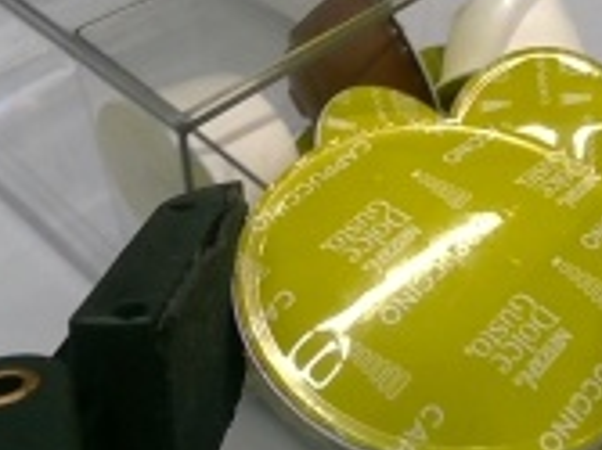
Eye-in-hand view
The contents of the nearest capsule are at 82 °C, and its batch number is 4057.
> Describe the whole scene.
Coffee capsules are gathered on the right, with more shiny lids, a brown capsule and a white one behind the nearest. A clear see-through container with straight edges is at the upper left, with a pale round object seen through it. Black gripper parts come in from the lower left, over a light grey surface.
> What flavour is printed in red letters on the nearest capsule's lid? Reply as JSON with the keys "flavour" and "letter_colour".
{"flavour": "cappuccino", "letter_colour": "white or silvery, not red"}
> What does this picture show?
It shows a close-up of several coffee capsules, the nearest with a shiny yellow-green Dolce Gusto cappuccino lid, beside a clear container and a dark gripper part.
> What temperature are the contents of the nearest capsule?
They are at 82 °C.
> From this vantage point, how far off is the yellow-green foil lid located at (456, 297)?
~9.2 cm.
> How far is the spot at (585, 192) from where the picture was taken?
~10.6 cm.
